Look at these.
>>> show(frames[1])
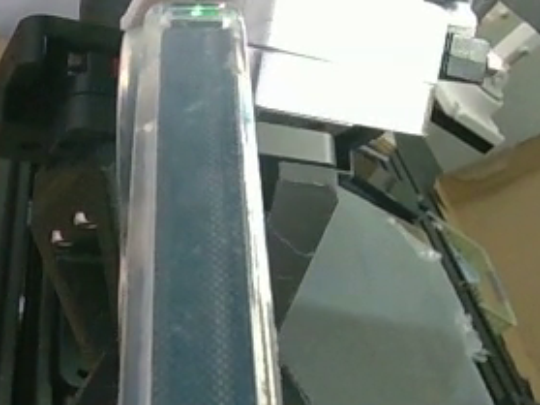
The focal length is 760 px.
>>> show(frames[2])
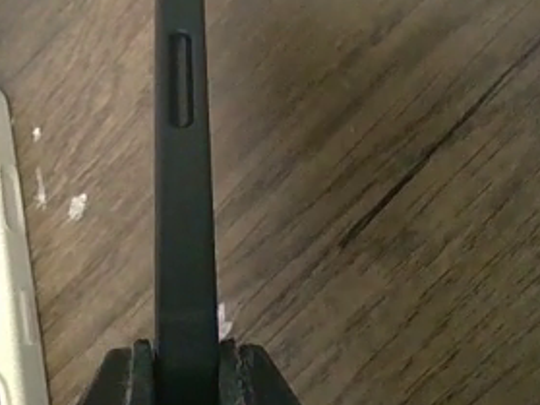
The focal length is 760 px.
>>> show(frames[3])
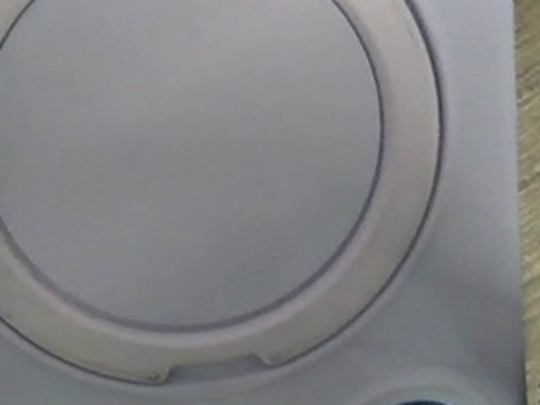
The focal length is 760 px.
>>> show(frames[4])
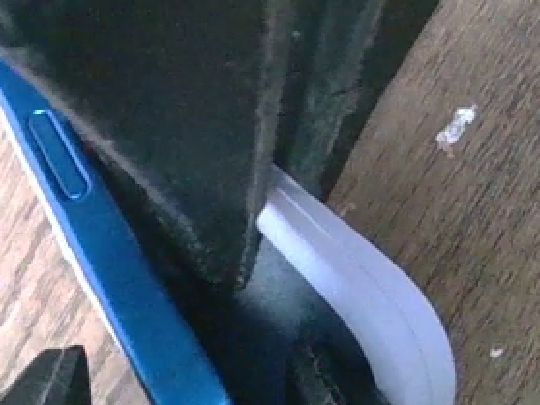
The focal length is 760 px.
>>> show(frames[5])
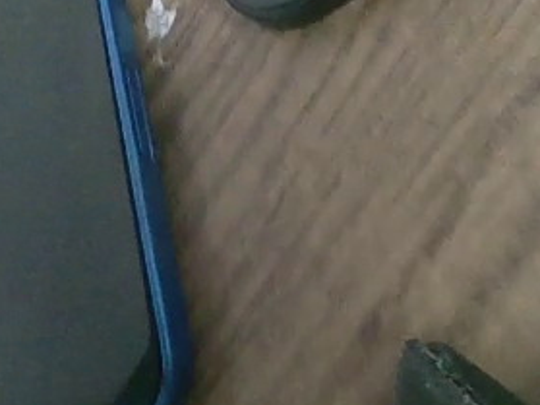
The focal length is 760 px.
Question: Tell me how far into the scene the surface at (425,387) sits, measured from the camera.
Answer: It's about 9.6 centimeters away.

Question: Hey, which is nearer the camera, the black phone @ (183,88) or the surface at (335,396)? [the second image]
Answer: Should be the black phone @ (183,88).

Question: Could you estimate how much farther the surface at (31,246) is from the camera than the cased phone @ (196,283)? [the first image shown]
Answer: My estimate is 46.2 centimeters.

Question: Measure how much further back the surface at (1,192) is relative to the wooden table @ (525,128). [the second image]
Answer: The surface at (1,192) is 7.3 centimeters farther back.

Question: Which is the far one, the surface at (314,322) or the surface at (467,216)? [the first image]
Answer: The farther one is the surface at (467,216).

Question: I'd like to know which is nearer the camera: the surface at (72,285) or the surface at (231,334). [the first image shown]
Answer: The surface at (231,334) is nearer.

